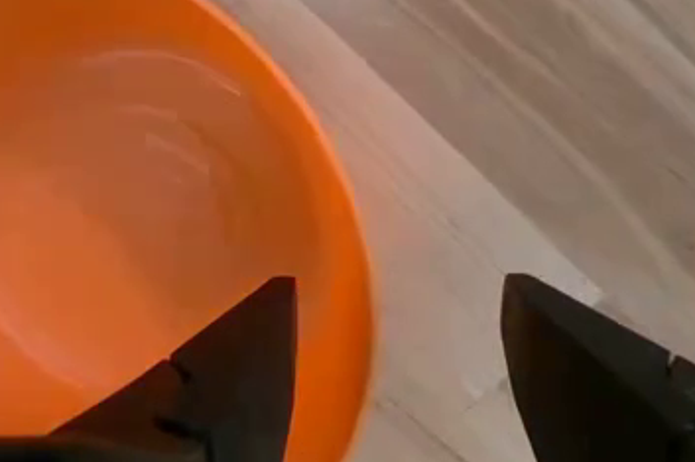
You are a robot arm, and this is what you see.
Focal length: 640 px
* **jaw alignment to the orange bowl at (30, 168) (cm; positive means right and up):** [-8.4, 0.9]
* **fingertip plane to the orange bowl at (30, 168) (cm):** 4.5
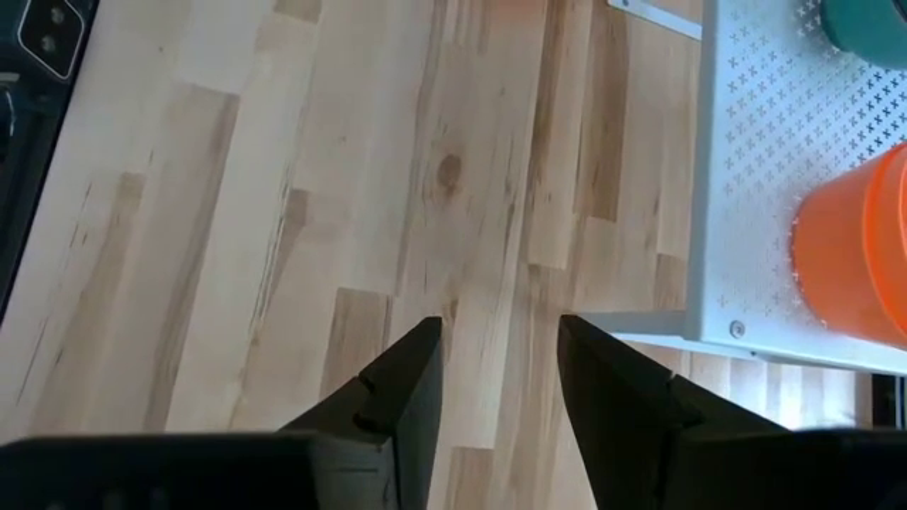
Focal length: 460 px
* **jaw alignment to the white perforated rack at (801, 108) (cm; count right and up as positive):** [20.6, 4.2]
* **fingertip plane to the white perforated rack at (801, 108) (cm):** 21.0
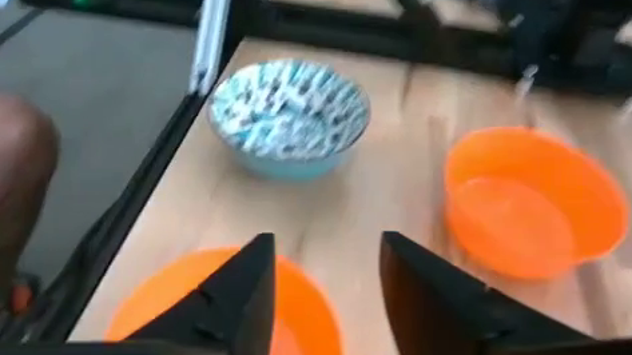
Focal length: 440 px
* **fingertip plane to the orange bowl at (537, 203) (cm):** 21.8
